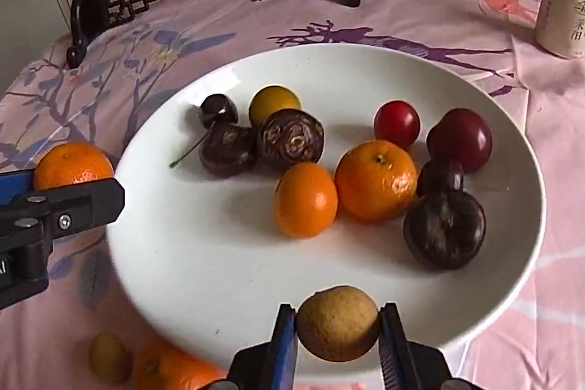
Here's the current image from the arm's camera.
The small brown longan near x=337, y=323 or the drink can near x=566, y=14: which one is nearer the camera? small brown longan
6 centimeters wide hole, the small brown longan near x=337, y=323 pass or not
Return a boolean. True
